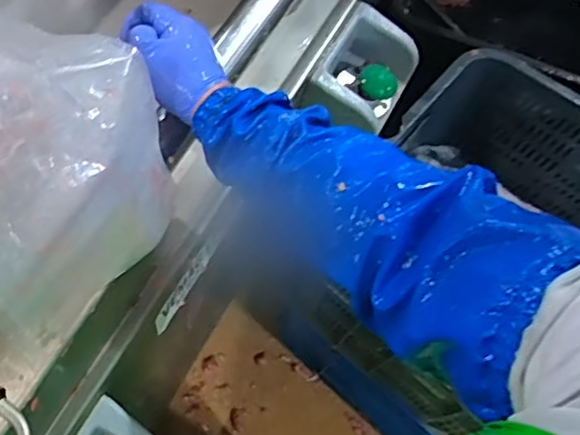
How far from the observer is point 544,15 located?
129.9 cm

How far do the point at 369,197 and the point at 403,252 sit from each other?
4.4 centimetres

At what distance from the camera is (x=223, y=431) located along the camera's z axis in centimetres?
137.9

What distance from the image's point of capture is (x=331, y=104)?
29.53 inches

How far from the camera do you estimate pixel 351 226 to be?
460mm

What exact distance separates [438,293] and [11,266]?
25.5cm

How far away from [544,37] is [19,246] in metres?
1.282

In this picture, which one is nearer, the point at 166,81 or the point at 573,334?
the point at 573,334

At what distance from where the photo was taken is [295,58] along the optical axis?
725 mm

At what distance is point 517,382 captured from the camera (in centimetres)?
33.4

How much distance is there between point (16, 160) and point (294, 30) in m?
0.493

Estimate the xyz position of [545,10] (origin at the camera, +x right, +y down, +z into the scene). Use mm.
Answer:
(488, -417, 1284)

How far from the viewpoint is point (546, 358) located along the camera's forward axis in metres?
0.319

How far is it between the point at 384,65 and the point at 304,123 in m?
0.394

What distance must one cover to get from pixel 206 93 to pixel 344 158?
13.1cm

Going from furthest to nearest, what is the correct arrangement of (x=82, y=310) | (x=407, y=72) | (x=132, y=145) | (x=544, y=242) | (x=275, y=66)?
(x=407, y=72), (x=275, y=66), (x=82, y=310), (x=132, y=145), (x=544, y=242)

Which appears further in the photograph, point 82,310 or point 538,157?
point 538,157

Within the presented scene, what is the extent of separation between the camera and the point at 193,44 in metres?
0.509

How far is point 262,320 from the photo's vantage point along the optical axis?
1.463 meters

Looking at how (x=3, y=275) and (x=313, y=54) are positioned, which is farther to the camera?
(x=313, y=54)

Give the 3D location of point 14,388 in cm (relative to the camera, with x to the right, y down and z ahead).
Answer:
(-19.6, 12.2, 41.5)

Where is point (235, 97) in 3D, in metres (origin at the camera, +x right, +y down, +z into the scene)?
(-0.047, -0.102, 0.502)

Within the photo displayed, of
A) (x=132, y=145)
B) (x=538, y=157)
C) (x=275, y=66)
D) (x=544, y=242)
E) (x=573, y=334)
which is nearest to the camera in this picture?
(x=573, y=334)
